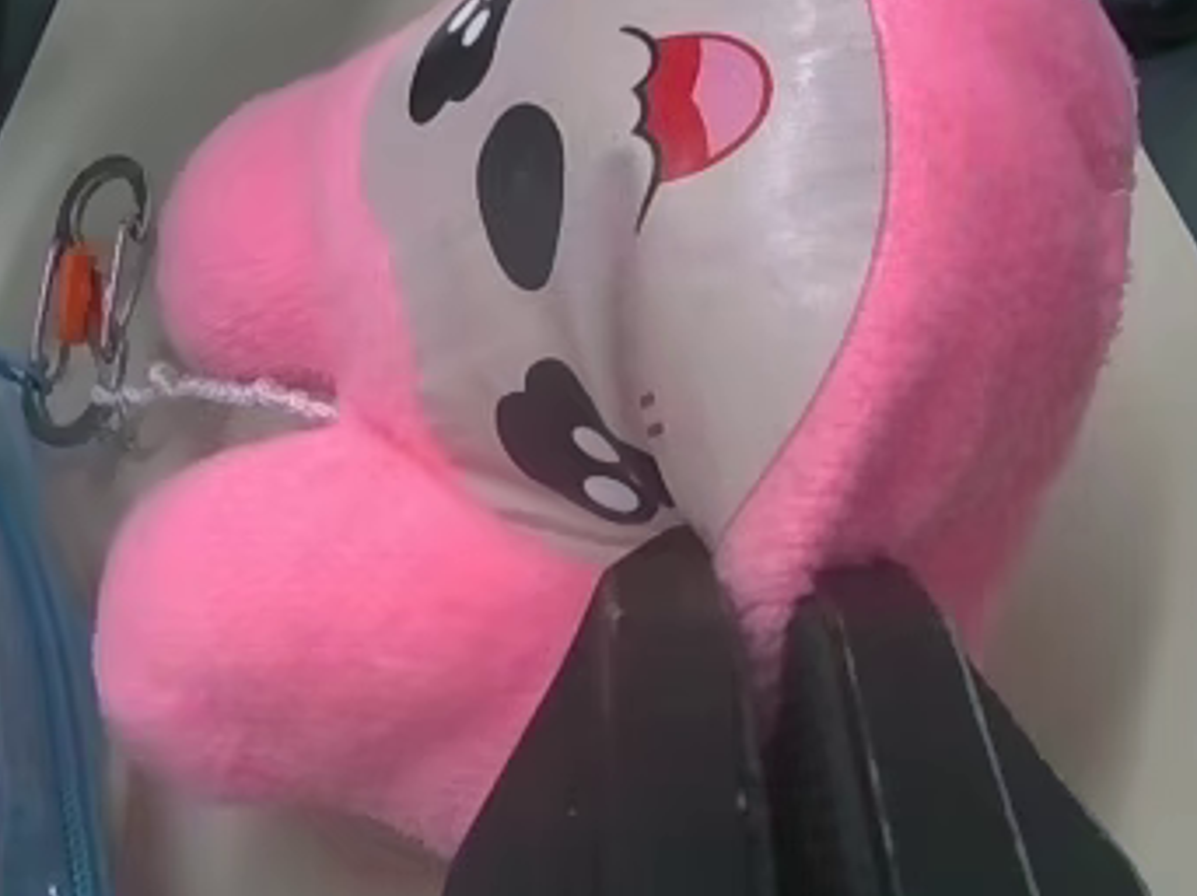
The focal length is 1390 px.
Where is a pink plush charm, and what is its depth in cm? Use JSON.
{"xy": [722, 225], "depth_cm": 8.8}
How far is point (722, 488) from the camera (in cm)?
8.6
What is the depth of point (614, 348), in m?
0.096
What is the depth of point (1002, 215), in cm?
8.7
